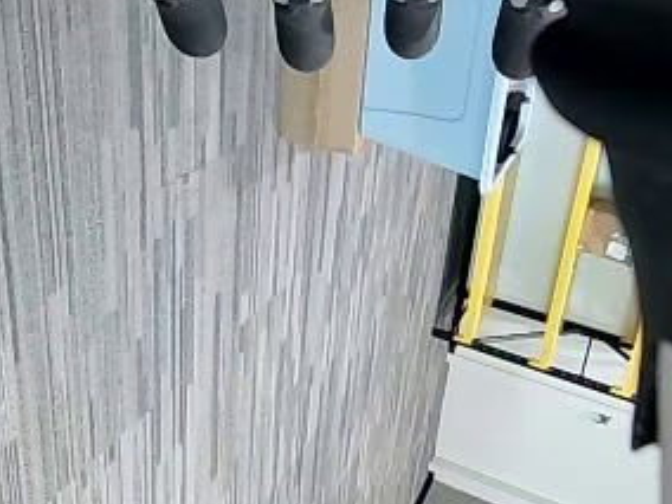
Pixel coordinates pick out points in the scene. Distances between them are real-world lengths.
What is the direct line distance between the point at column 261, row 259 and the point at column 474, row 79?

55 cm

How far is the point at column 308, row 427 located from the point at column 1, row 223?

131 cm

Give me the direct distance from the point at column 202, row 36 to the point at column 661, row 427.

13 cm

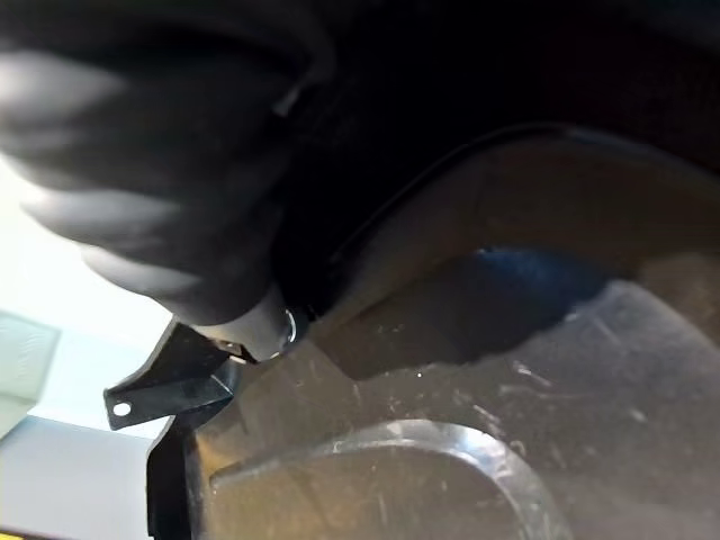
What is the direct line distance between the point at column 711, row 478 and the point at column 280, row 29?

25 cm

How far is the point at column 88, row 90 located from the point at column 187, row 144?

3 cm

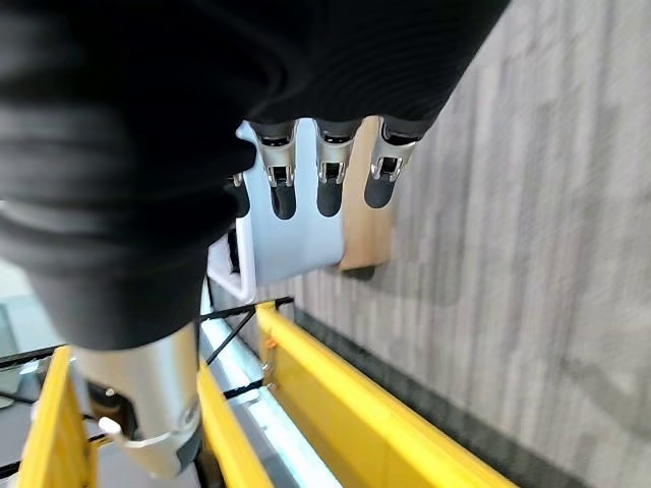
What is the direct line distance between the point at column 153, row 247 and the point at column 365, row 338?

104 cm

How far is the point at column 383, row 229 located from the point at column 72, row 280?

87 cm

